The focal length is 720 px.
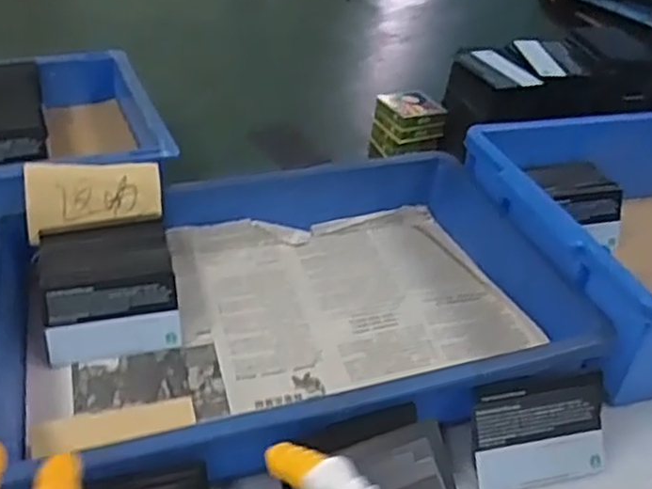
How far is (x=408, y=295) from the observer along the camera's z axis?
0.539 m

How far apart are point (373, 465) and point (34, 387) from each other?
0.719 feet

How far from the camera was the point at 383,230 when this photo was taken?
24.17 inches

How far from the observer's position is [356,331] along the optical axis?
0.512 metres

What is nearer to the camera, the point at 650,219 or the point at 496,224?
the point at 496,224

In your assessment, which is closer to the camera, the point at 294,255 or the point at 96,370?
the point at 96,370

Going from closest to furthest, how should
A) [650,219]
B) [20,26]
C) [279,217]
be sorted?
[279,217], [650,219], [20,26]

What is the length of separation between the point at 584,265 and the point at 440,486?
0.172 meters

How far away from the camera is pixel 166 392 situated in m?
0.459

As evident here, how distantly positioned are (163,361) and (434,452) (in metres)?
0.189

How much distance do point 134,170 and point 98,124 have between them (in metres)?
0.183

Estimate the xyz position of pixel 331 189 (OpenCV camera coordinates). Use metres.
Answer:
(0.005, -0.046, 0.599)

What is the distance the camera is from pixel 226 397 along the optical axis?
0.460m

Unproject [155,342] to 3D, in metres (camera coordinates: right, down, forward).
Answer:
(-0.115, 0.066, 0.486)

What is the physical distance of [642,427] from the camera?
0.457 metres

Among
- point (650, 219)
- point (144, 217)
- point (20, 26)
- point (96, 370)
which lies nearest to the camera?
point (96, 370)

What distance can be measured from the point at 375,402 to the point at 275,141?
404mm

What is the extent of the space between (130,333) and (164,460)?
13.2 centimetres

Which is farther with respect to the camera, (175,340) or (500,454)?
(175,340)

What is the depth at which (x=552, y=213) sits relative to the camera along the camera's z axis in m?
0.497

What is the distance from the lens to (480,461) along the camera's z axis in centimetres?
42.0

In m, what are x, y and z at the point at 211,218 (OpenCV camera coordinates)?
(-0.091, -0.020, 0.573)

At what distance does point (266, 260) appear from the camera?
0.573 m
